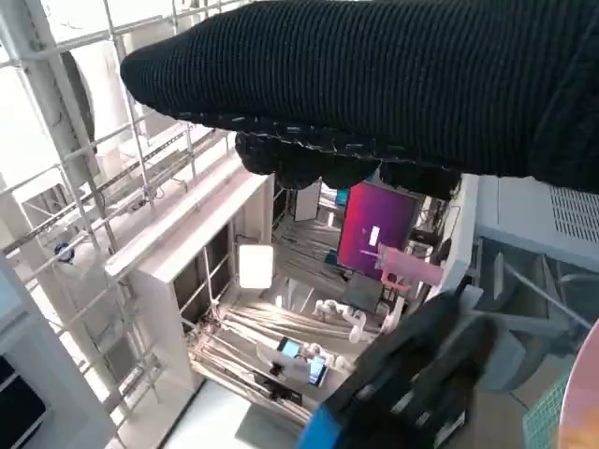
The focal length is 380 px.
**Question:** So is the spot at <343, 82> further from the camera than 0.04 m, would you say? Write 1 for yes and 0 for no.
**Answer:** 1

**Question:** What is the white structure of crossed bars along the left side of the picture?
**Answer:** A metal wire grid.

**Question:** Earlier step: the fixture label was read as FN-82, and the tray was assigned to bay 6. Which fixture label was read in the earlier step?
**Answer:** FN-82.

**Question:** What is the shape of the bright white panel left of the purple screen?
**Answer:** It is roughly square with rounded corners.

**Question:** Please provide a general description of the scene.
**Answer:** The view shows a cluttered indoor workspace with white metal grid panels on the left, many cables and assorted equipment. Black ribbed fabric extends across the top of the image, and a dark, blurred gripper or hand appears near the bottom. A screen with a purple and red display is visible near the centre.

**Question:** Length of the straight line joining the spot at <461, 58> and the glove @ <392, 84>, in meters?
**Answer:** 0.012

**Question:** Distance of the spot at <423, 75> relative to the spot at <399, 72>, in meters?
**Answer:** 0.004

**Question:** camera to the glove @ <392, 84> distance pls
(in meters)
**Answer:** 0.070

